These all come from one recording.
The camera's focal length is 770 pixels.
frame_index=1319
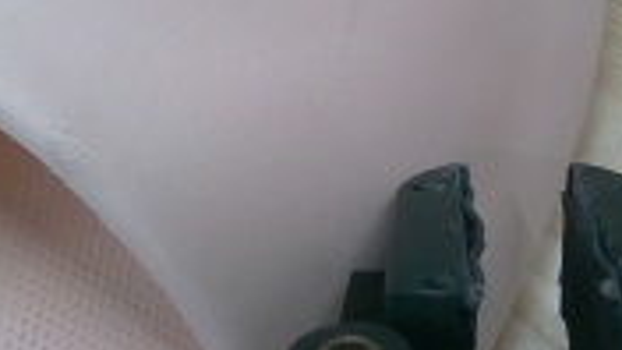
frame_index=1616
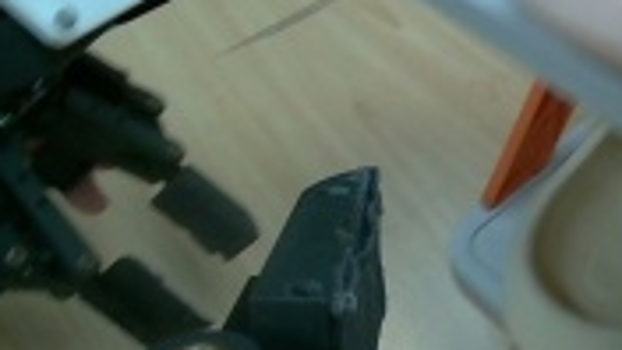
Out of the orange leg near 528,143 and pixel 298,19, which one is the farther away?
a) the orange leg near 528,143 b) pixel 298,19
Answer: b)
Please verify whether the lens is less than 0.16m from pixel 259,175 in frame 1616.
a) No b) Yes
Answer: a)
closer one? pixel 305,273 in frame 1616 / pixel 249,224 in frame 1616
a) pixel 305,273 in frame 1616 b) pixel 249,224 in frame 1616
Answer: a)
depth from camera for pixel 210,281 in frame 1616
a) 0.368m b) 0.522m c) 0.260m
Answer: a)
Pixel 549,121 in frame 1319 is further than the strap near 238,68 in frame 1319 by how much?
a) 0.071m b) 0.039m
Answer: b)
